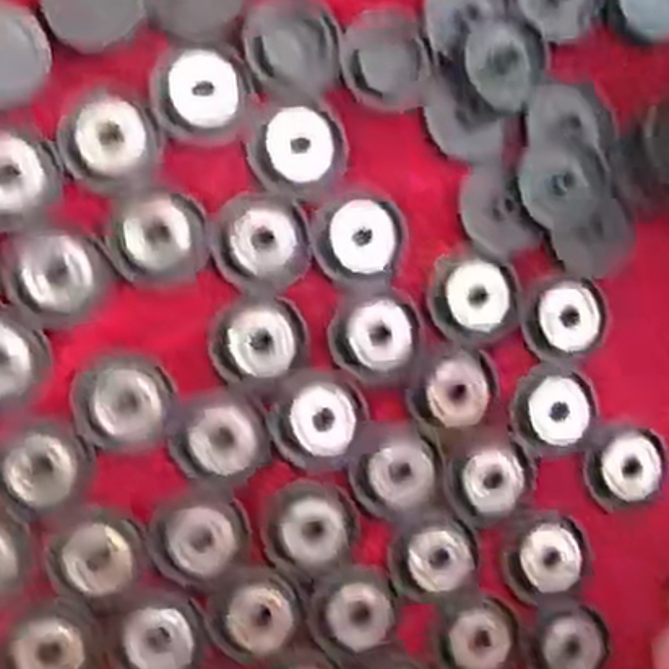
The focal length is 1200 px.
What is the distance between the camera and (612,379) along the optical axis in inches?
19.81

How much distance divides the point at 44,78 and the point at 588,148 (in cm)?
18.8

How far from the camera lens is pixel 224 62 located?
15.54 inches

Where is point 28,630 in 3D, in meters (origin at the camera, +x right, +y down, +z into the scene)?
(-0.098, 0.095, 0.388)

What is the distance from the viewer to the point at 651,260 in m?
0.475

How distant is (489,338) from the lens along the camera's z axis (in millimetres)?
421

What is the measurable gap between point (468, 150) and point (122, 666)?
211 millimetres

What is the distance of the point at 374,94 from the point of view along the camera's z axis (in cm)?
41.0

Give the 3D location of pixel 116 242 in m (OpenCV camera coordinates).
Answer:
(-0.070, -0.030, 0.388)

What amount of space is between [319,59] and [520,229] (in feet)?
0.302

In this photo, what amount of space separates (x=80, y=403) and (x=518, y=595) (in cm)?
17.0

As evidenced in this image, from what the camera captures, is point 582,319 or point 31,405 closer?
point 31,405

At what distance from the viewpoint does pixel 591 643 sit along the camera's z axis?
1.427 feet

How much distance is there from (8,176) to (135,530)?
0.121 m

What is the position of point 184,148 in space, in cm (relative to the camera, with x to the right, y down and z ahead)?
(-4.9, -6.1, 39.2)

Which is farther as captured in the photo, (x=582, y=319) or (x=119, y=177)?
(x=582, y=319)

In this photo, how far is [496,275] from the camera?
42.0cm

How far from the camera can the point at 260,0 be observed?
1.309 ft

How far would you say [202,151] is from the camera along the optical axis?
39.3 centimetres

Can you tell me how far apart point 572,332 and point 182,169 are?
0.150m

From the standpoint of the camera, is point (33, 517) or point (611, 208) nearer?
point (33, 517)
